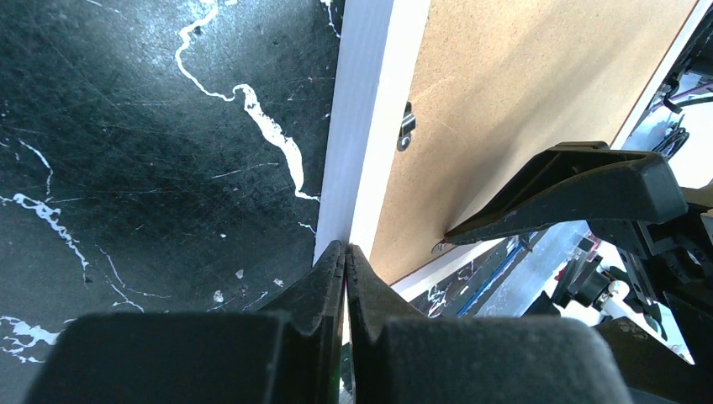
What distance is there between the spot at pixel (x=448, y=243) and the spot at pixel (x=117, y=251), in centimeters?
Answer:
17.6 cm.
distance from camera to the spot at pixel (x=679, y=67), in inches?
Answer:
18.8 in.
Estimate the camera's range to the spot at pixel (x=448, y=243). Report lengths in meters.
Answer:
0.225 m.
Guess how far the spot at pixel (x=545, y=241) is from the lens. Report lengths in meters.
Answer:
0.529 m.
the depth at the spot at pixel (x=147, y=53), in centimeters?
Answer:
8.3 cm.
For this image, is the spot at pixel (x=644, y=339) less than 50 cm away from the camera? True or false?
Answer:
True.
